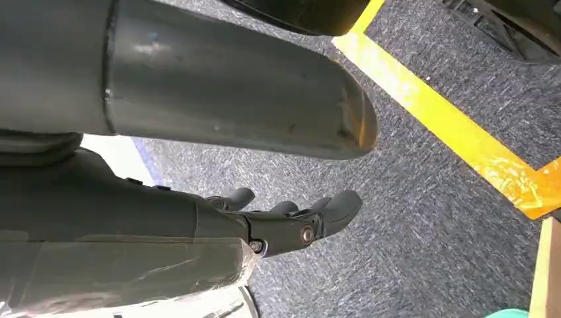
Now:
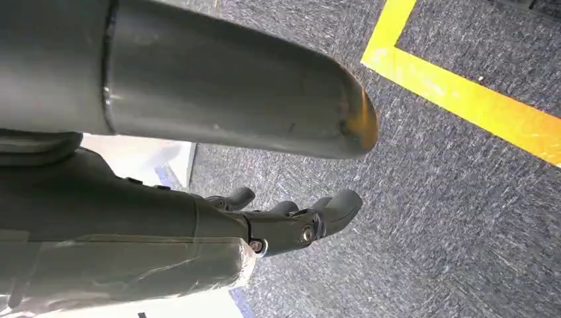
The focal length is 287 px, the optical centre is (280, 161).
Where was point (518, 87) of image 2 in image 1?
[455, 92]
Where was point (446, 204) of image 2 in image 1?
[382, 183]
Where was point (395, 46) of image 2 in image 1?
[365, 33]
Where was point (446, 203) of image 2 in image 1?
[382, 183]
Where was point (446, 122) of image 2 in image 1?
[394, 112]
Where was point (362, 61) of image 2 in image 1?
[332, 41]
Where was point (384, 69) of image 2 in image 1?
[352, 54]
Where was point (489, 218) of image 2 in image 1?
[411, 200]
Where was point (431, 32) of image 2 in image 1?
[396, 26]
